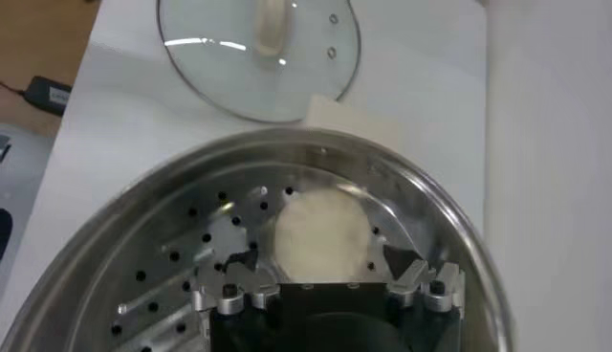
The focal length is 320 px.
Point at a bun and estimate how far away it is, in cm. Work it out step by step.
Position in the image: (322, 234)
Opposite edges: (273, 235), (372, 235)
Apparent size = 372 - 273 = 99 px
True size ≈ 8.2 cm
Distance = focal length × true size / apparent size = 320 × 8.2 / 99 = 26.5 cm
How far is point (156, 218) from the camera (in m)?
0.220
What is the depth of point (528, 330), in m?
0.412
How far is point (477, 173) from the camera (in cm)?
51.5
